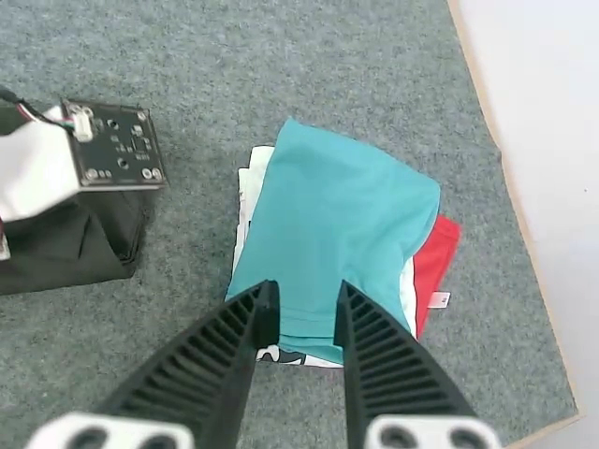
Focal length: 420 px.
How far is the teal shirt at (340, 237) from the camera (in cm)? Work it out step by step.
Physical size ~ 16.4 cm
Edge pixels: (304, 352), (370, 146)
Size in pixels = sqrt((370 - 304)**2 + (352 - 146)**2) = 216 px
Distance = focal length * physical size / size in pixels = 420 * 16.4 / 216 = 31.9 cm
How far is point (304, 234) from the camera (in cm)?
30.5
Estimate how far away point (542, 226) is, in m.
0.479
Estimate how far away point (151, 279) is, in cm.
30.4
